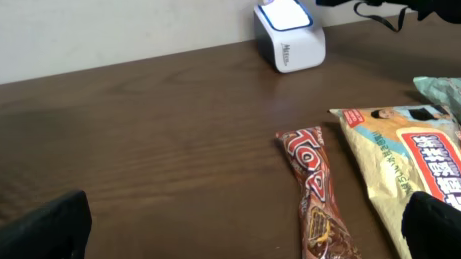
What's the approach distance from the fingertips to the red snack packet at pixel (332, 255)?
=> 88 mm.
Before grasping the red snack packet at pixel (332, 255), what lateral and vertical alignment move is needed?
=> 64 mm to the right, then 136 mm down.
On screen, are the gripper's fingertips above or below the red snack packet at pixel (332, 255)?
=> Above.
